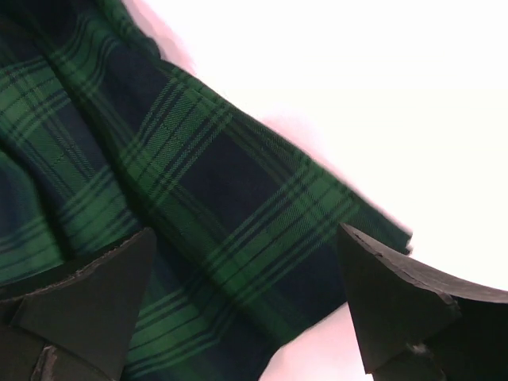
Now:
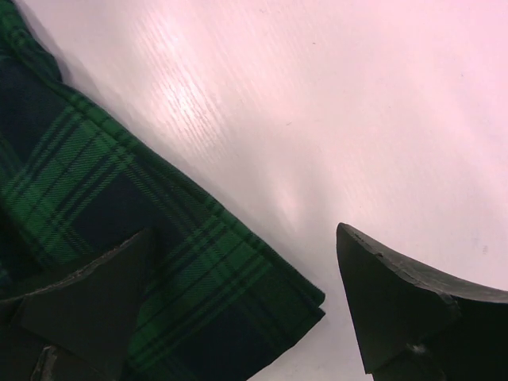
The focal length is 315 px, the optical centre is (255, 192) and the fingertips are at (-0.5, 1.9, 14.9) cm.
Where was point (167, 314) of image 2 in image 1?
[267, 254]
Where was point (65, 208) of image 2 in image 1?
[172, 168]
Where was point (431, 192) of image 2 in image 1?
out of view
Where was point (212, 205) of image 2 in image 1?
[301, 157]
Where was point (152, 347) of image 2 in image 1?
[253, 284]
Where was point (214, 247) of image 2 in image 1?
[307, 193]
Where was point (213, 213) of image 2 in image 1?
[303, 162]
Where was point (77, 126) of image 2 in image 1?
[181, 94]
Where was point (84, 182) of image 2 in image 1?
[189, 144]
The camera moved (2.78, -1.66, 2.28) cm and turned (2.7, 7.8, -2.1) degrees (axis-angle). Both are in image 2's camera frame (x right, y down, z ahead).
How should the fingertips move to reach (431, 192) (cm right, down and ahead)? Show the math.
Same point in image 1: out of view, so can't triangulate
Depth by eye ~ 19.1 cm
Right of the camera = (x - centre x) * depth / focal length = (431 - 255) * 19.1 / 315 = 10.7 cm
Down from the camera = (y - centre y) * depth / focal length = (192 - 192) * 19.1 / 315 = 0.0 cm
From the fingertips = (right, down, depth) - fingertips = (10.7, 0.0, 19.1) - (-0.5, 1.9, 14.9) = (11.2, -1.9, 4.2) cm
Between the fingers? no
